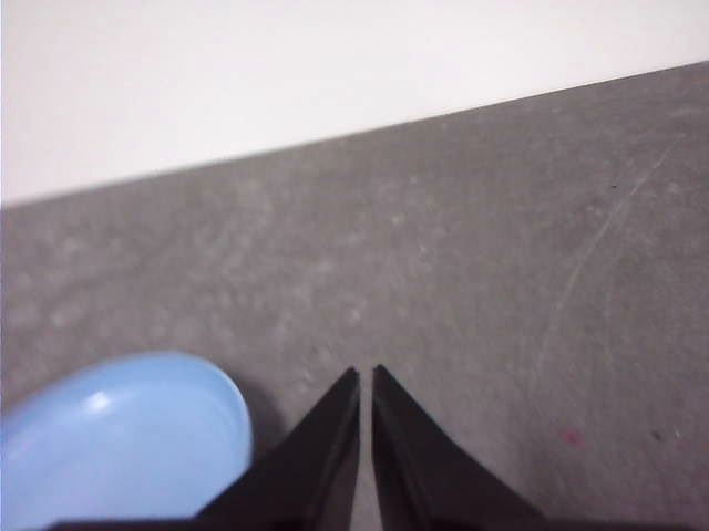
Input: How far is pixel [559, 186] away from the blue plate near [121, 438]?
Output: 39.2 cm
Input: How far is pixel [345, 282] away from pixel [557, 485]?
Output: 21.8 cm
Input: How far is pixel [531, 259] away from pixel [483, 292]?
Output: 5.0 cm
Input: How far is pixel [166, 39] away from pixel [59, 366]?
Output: 43.4 cm
